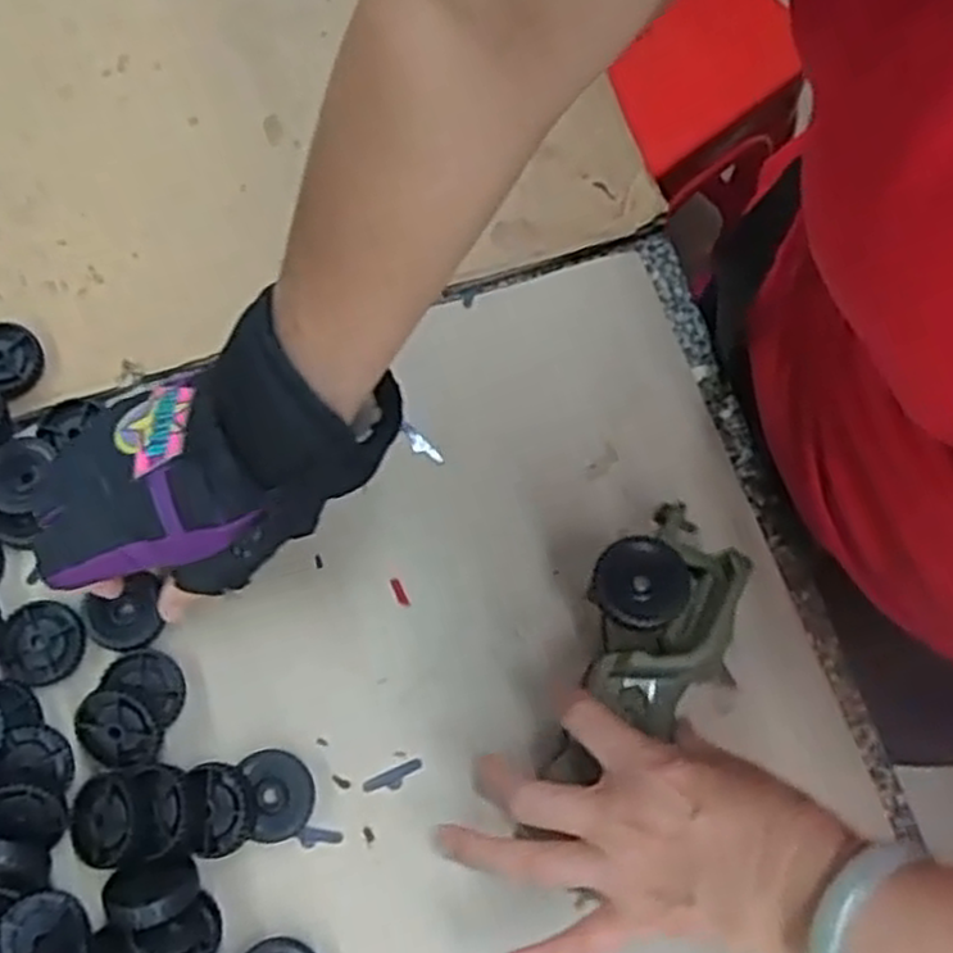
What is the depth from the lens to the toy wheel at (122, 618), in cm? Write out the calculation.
Edge pixels: (81, 614), (159, 614)
True size parallel to the image plane ≈ 4.2 cm
Size in the image = 159 - 81 = 78 px
Focal length ≈ 950 px
Distance = focal length × true size / size in the image = 950 × 4.2 / 78 = 51.2 cm
